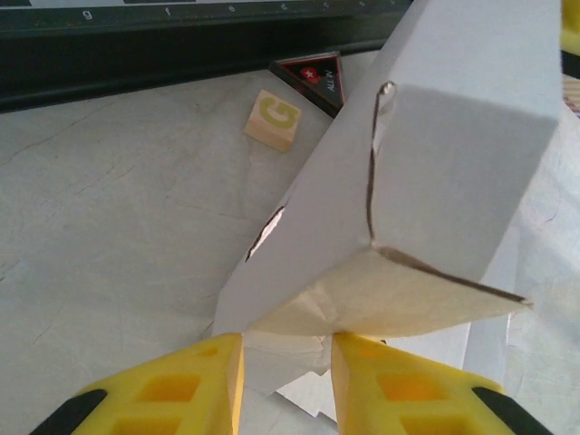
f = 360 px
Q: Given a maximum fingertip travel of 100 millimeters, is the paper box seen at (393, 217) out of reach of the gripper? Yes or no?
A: no
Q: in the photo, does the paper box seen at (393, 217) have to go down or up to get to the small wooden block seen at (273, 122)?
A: up
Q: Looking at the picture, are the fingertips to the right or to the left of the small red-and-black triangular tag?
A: left
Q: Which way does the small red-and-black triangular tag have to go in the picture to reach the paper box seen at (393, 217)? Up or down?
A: down
